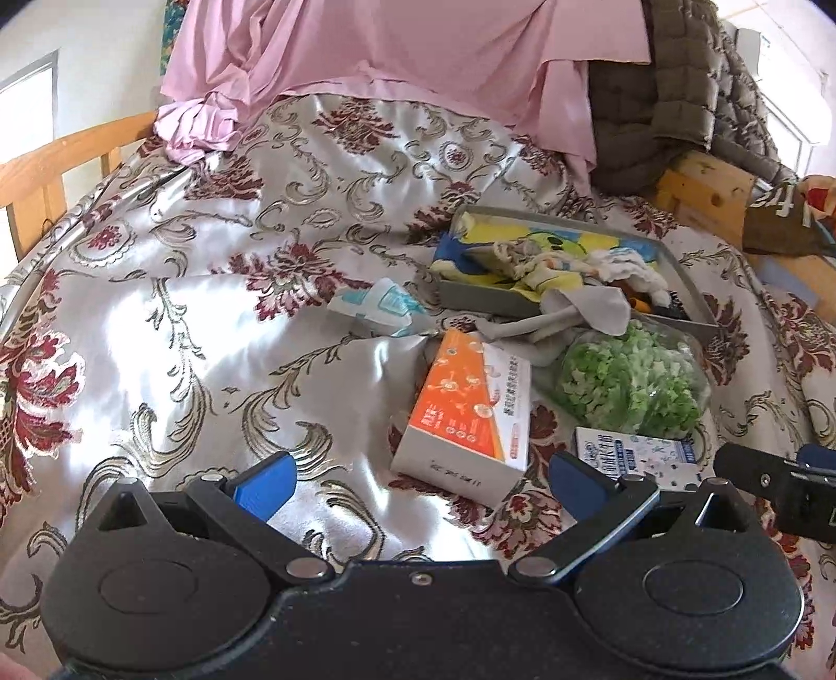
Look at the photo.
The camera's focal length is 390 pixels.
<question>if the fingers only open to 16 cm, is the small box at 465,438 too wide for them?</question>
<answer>No.</answer>
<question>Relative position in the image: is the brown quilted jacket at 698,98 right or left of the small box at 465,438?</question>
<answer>Right.</answer>
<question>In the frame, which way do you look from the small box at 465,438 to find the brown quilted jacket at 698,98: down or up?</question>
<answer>Up.</answer>
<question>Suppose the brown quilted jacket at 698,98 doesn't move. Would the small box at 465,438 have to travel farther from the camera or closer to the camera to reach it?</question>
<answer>Farther.</answer>
